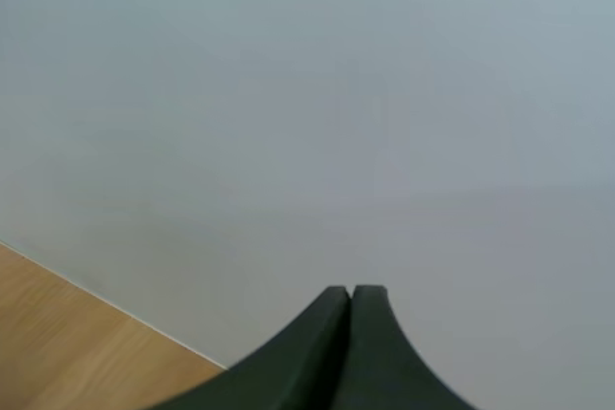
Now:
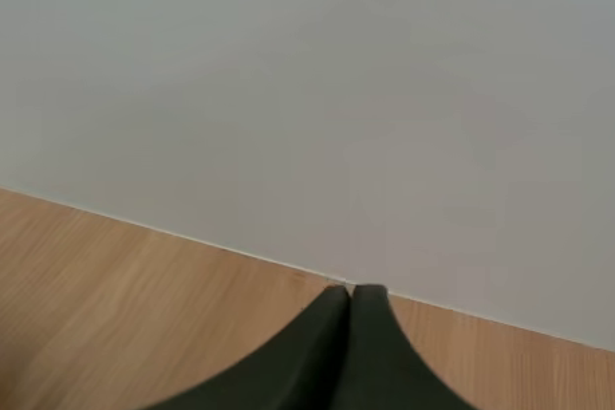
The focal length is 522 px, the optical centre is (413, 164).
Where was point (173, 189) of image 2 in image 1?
[158, 293]
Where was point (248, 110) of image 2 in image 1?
[237, 260]
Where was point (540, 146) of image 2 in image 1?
[448, 348]
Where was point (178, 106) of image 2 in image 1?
[183, 240]
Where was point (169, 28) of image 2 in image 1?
[194, 192]
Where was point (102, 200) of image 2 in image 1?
[95, 282]
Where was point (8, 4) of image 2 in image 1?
[78, 138]
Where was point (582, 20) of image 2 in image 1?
[490, 280]
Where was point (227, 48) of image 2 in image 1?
[233, 217]
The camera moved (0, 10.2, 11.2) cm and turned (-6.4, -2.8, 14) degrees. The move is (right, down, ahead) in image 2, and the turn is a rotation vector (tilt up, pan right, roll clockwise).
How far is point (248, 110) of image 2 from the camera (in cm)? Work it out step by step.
In image 1: (237, 260)
Lens distortion: small
Corrected for the turn = (237, 260) rotated by (6.4, 2.8, -14) degrees = (288, 236)
Disparity in y = 236 - 110 = 126 px
Pixels from centre = 236 - 164 = 72 px
Depth = (focal length · move down - pixels from centre · move ahead) / disparity = (522 · 10.2 - 72 · 11.2) / 126 = (5324.4 - 806.4) / 126 = 4518 / 126 = 35.9 cm
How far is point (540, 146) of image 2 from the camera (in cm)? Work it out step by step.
In image 1: (448, 348)
Lens distortion: small
Corrected for the turn = (448, 348) rotated by (6.4, 2.8, -14) degrees = (508, 270)
Disparity in y = 270 - 146 = 124 px
Pixels from centre = 270 - 164 = 106 px
Depth = (focal length · move down - pixels from centre · move ahead) / disparity = (522 · 10.2 - 106 · 11.2) / 124 = (5324.4 - 1187.2) / 124 = 4137.2 / 124 = 33.4 cm
